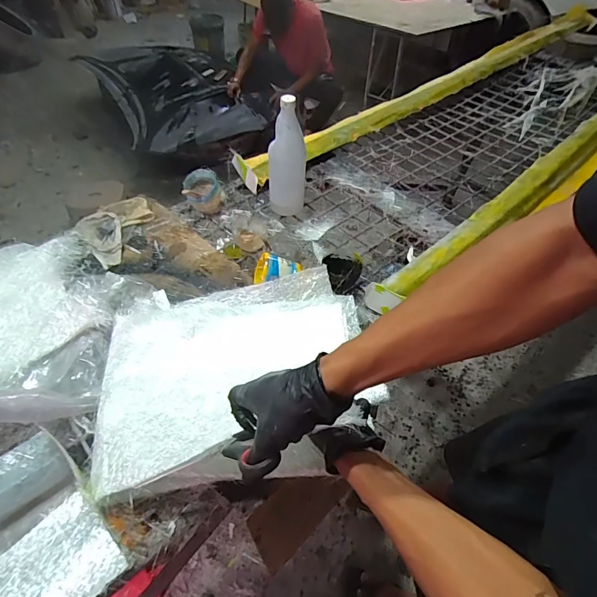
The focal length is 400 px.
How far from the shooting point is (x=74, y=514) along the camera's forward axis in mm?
499

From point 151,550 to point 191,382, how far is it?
217mm

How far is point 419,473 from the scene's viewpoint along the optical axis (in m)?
1.288

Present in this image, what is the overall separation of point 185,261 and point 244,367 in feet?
1.035

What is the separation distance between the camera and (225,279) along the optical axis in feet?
2.665

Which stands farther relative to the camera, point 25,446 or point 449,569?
point 25,446

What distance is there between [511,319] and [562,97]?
1.514 metres

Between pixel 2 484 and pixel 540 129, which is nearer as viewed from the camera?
pixel 2 484

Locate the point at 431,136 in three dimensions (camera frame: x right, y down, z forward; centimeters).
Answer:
(42.0, -51.2, 125.2)

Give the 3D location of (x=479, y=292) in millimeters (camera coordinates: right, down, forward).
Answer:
(140, -4, 305)

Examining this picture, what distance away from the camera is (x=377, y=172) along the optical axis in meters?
1.101

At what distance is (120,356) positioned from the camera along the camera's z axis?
63.2cm

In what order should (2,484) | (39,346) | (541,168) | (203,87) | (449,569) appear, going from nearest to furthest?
(449,569) → (2,484) → (39,346) → (541,168) → (203,87)

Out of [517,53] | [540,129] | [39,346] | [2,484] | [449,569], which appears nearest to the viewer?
[449,569]

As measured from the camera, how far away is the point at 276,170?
2.879 feet

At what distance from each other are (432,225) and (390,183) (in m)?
0.194

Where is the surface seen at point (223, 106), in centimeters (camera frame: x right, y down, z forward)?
(-47.0, -121.1, 249.1)

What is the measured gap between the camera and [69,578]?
453 millimetres

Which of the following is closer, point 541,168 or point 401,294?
point 401,294

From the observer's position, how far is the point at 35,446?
53.8 cm

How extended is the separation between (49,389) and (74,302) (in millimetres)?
146

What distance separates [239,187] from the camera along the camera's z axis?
103.5 cm

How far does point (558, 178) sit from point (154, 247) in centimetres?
102.2
